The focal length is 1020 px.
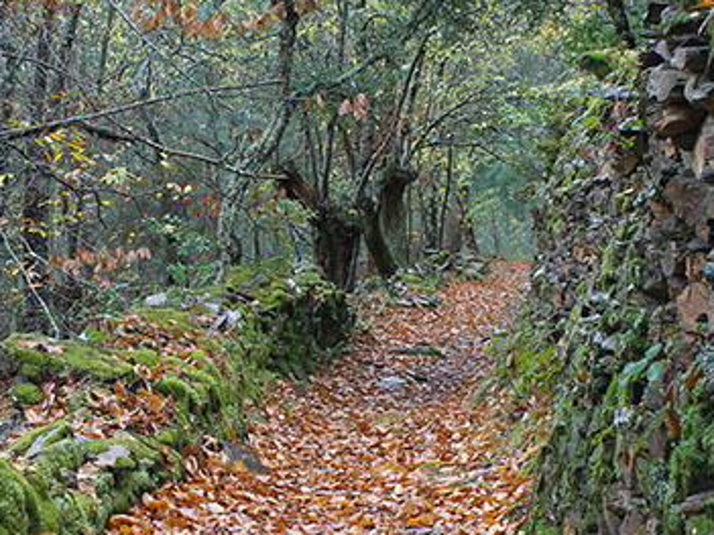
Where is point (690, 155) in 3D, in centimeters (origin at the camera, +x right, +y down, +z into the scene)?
(139, -47, 445)

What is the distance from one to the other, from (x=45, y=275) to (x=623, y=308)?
733 cm

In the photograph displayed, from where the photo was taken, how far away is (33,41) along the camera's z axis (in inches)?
545

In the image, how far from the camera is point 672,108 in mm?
4356

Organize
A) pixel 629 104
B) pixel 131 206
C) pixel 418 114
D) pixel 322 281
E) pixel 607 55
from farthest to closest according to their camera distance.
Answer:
pixel 418 114 > pixel 131 206 > pixel 322 281 > pixel 607 55 > pixel 629 104

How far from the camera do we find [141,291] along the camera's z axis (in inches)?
636

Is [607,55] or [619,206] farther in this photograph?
[607,55]

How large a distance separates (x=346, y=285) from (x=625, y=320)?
1372 cm

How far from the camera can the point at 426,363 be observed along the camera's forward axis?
15.3m

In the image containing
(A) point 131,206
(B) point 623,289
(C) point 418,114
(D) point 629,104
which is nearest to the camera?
(B) point 623,289

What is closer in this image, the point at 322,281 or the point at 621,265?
the point at 621,265

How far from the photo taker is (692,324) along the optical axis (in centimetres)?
416

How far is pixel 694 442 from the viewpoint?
357 cm

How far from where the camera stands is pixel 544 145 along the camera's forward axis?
1416cm

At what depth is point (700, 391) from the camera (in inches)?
146

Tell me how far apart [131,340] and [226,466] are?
183 cm

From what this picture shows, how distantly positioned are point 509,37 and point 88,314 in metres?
14.6

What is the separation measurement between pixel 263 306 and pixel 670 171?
8257 millimetres

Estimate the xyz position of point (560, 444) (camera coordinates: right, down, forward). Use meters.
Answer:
(1.15, 1.02, 5.94)

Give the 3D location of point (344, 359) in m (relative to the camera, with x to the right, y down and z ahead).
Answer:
(-0.21, 1.39, 15.36)

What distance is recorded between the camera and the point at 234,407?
32.6 feet

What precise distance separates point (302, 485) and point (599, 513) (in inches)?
163

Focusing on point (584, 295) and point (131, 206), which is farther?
point (131, 206)
